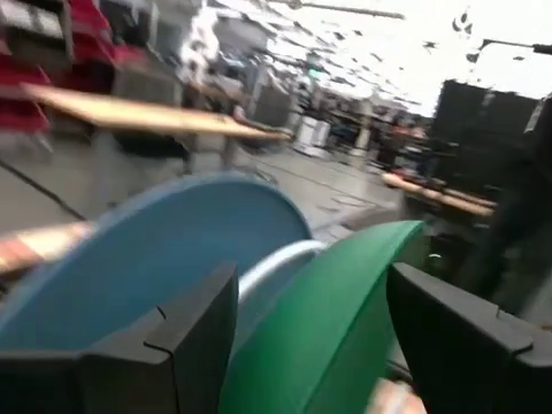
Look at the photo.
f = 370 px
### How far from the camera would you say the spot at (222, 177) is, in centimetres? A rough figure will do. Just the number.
18

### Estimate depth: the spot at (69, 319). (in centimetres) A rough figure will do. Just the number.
13

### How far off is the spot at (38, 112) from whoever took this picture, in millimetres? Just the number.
3066

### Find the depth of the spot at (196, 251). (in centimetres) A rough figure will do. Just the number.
17

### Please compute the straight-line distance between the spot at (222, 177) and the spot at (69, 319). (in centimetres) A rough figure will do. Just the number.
8

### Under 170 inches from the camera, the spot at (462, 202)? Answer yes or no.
Yes.

